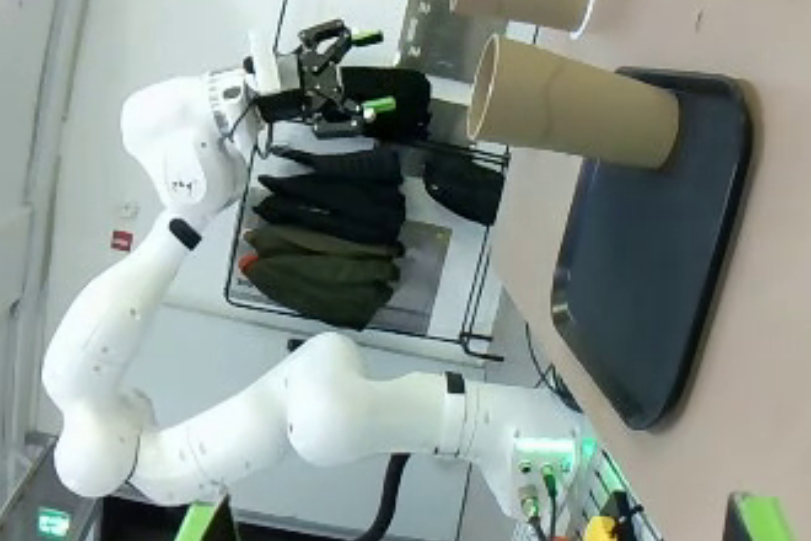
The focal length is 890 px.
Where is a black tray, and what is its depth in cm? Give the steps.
Location: (664, 266)
Endpoints: (602, 395), (694, 74)
Size in pixels = √((694 - 602)² + (395 - 74)²) = 334 px
Real size ≈ 26.7 cm
Depth = focal length · real size / size in pixels = 890 · 26.7 / 334 = 71.1 cm
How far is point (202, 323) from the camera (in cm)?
446.9
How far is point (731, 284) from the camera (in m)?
0.564
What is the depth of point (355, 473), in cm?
464.9
